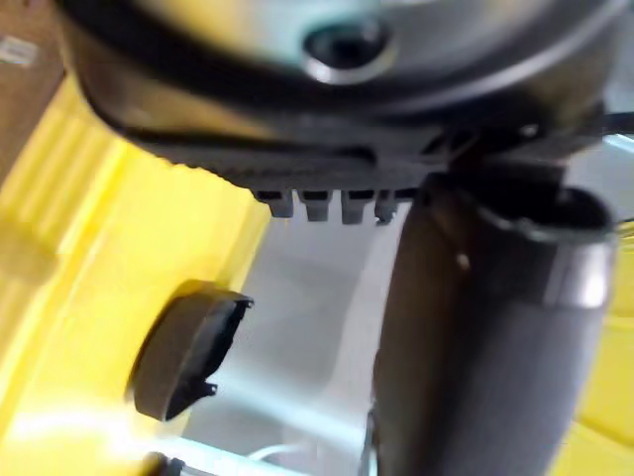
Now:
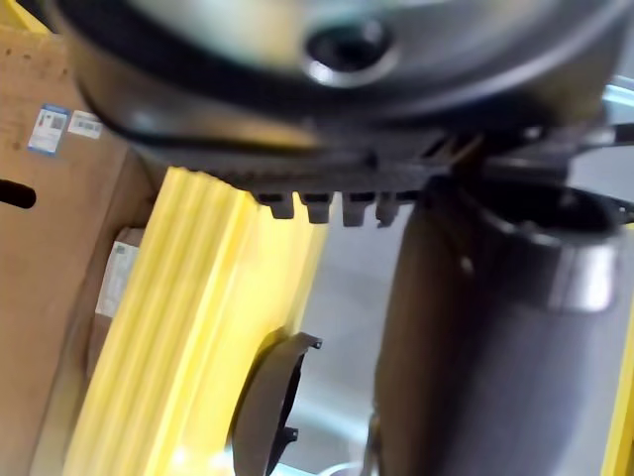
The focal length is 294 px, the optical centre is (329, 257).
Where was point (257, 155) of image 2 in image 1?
on the gripper
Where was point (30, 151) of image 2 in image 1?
out of view
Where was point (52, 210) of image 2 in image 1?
out of view
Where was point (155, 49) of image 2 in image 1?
on the gripper
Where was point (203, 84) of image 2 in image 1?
on the gripper
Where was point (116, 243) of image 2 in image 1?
hidden
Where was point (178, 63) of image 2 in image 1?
on the gripper
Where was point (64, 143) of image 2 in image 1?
out of view
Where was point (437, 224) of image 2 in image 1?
on the gripper
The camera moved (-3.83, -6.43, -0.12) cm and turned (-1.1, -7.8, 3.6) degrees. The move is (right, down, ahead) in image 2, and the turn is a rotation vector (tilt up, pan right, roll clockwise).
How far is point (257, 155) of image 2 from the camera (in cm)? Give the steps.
In image 1: it moves with the camera, so can't triangulate
Depth ≈ 5.4 cm
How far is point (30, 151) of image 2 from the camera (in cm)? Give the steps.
In image 1: out of view, so can't triangulate
Depth ≈ 38.4 cm
